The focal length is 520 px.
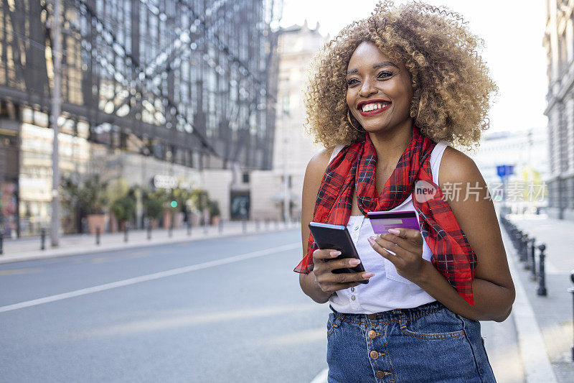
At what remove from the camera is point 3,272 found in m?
11.9

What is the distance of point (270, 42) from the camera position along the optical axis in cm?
4803

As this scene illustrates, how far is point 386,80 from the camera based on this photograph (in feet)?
5.98

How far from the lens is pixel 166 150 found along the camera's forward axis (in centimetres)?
3553

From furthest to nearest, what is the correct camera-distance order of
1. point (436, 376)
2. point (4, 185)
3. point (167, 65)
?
point (167, 65) > point (4, 185) > point (436, 376)

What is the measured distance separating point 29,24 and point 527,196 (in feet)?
81.9

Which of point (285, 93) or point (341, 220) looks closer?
point (341, 220)

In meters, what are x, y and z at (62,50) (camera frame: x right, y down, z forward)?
(-10.71, -6.72, 25.00)

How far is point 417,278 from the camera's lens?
1527 mm

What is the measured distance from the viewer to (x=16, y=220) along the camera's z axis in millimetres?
23469

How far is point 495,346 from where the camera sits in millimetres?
5488

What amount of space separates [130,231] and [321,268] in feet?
103

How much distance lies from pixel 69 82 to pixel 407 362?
26968 millimetres

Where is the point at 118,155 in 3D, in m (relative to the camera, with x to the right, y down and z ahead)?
(-10.24, -2.18, 31.88)

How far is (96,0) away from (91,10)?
0.76 metres

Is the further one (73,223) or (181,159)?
(181,159)

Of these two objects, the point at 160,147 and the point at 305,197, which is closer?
the point at 305,197

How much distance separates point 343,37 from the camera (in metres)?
2.04

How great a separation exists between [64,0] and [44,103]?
5138 millimetres

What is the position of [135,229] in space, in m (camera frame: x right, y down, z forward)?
(-9.39, 2.36, 32.53)

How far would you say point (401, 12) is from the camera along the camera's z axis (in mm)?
1911

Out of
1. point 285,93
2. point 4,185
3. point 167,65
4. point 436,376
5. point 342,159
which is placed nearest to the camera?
point 436,376

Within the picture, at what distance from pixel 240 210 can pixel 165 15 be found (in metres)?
28.9
